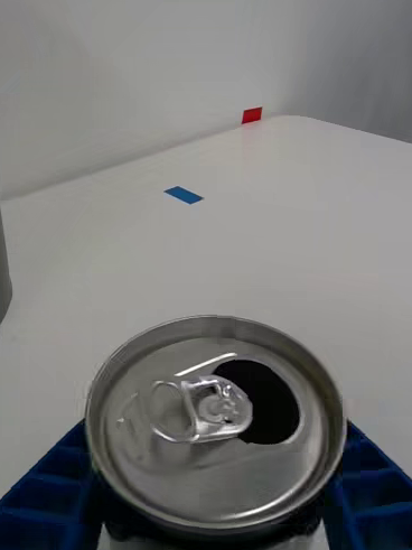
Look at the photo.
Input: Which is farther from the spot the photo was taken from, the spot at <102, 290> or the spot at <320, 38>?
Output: The spot at <320, 38>
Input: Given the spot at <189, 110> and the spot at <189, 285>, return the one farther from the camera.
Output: The spot at <189, 110>
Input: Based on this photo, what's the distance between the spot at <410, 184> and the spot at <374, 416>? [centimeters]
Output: 32.1 cm
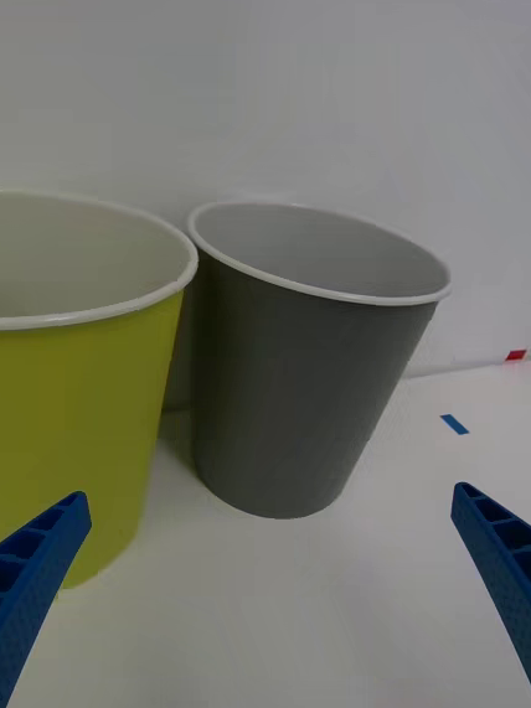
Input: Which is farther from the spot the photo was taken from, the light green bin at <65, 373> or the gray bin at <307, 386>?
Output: The gray bin
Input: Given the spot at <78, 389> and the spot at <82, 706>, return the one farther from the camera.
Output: The spot at <82, 706>
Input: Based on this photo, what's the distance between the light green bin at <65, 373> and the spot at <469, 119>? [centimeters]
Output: 48.5 cm
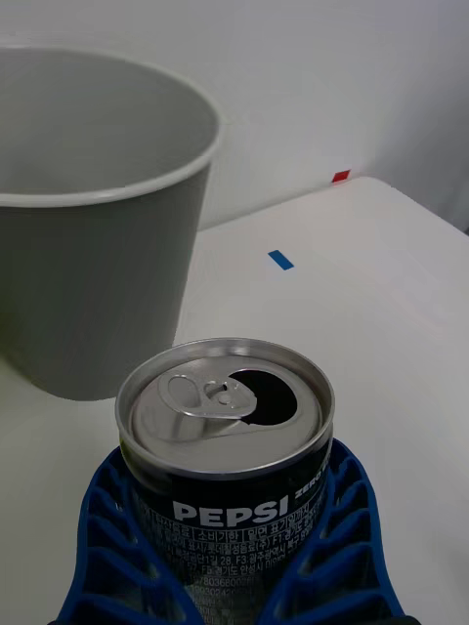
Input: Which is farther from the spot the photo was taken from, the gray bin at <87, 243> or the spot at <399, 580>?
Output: The spot at <399, 580>
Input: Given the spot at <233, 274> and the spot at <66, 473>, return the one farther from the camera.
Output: The spot at <233, 274>
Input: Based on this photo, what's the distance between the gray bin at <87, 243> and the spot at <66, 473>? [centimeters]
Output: 20.5 cm
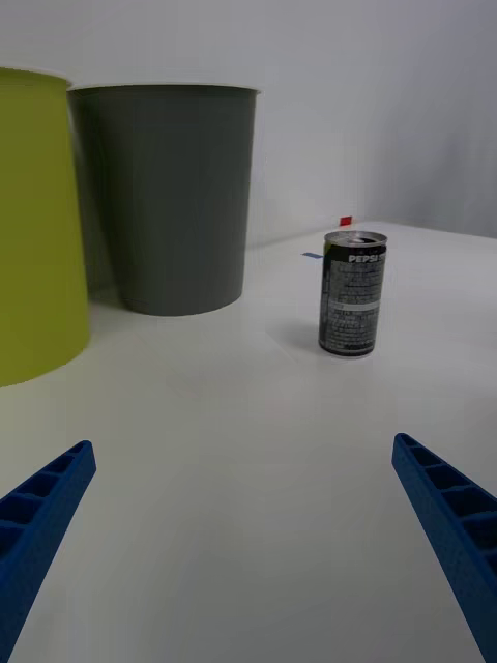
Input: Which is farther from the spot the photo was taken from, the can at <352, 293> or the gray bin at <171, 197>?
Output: The gray bin
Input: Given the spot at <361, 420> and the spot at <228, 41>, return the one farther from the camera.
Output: The spot at <228, 41>
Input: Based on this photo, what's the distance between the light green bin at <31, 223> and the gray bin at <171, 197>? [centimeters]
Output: 13.7 cm
